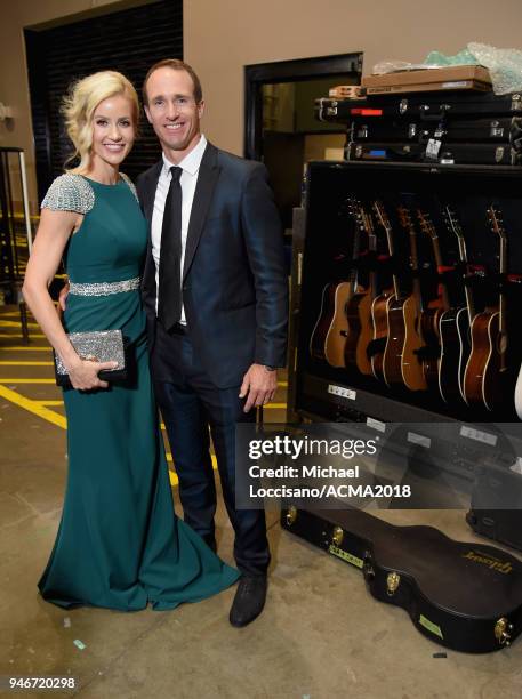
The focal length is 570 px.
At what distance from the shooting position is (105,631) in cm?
194

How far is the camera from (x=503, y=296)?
2.51m

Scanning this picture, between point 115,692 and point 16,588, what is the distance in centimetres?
67

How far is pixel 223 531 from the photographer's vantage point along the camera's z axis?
251 centimetres

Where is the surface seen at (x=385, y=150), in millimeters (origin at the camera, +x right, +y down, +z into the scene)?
(546, -873, 2490)

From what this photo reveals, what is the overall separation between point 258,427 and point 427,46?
250 centimetres

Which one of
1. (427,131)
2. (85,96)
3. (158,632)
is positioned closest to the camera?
(85,96)

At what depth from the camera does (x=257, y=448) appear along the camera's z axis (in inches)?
90.0

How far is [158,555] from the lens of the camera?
81.5 inches

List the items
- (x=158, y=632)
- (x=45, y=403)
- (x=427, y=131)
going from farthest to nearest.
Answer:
(x=45, y=403)
(x=427, y=131)
(x=158, y=632)

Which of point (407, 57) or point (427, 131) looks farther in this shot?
point (407, 57)

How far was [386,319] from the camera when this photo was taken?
281cm

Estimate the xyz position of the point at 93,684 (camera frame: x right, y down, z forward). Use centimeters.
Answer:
(-51, 102, 173)

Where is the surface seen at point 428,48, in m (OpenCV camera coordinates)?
(1.01, -1.81, 3.42)

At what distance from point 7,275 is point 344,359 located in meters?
3.75

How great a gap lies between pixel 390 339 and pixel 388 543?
99cm

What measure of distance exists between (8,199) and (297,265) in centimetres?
392

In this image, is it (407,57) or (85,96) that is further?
(407,57)

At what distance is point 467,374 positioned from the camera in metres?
2.56

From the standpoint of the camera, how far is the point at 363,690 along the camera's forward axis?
174cm

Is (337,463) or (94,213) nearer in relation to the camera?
(94,213)

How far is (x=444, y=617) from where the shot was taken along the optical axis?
1.86 meters

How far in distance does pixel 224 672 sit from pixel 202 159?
1.60m
